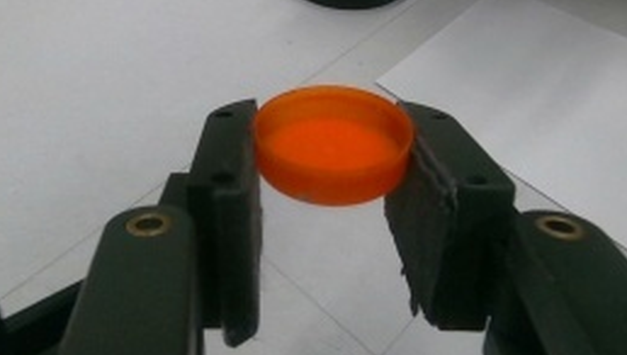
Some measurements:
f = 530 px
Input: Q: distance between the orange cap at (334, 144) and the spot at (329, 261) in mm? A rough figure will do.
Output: 74
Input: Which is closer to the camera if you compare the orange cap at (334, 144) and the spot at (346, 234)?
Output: orange cap at (334, 144)
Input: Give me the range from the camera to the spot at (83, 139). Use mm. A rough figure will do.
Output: 191
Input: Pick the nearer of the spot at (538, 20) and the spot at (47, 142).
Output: spot at (47, 142)
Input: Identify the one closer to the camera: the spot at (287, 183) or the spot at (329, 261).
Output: spot at (287, 183)
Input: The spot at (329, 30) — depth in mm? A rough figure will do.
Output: 240
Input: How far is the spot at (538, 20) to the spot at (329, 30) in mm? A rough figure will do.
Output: 101
